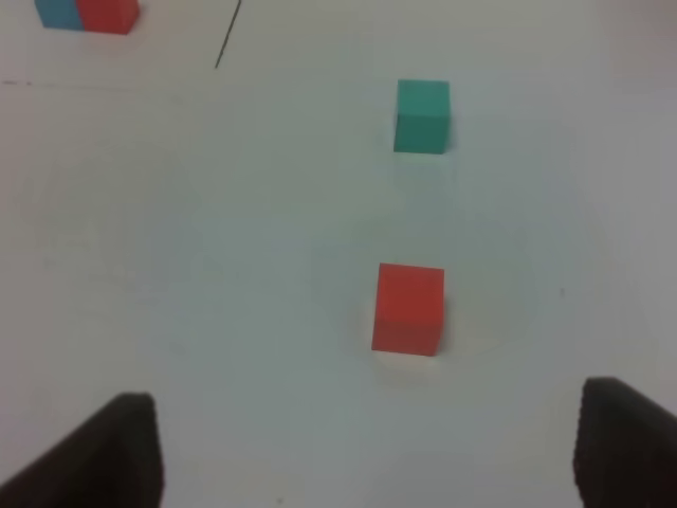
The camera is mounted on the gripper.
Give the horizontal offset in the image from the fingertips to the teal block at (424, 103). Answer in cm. right 7.5 centimeters
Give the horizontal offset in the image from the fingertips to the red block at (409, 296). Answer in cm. right 4.6 centimeters
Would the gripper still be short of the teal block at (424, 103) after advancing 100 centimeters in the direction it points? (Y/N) N
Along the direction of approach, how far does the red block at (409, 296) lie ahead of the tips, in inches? about 9.5 inches
